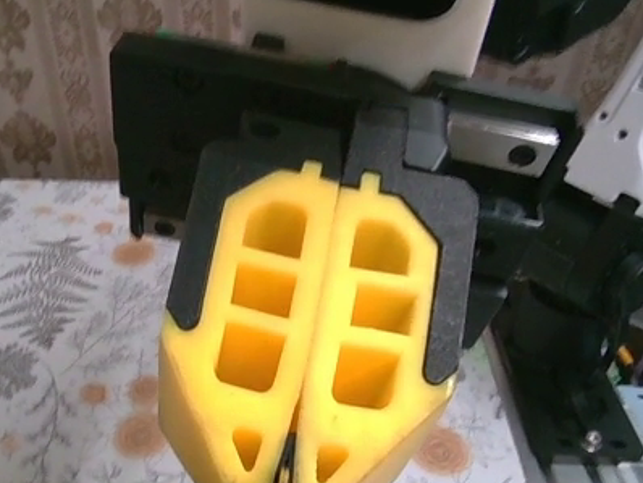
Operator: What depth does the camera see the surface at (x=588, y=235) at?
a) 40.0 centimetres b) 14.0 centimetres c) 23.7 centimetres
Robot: a)
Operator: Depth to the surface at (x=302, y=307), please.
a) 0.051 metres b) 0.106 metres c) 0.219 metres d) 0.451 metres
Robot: b)
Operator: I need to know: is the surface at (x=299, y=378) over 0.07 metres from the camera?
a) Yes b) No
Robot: a)
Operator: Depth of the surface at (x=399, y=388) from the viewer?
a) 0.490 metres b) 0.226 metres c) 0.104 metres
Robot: c)
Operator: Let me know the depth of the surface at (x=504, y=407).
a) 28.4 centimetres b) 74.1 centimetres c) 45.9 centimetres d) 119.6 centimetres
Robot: c)
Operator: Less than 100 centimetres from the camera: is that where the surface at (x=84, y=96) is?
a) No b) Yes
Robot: b)
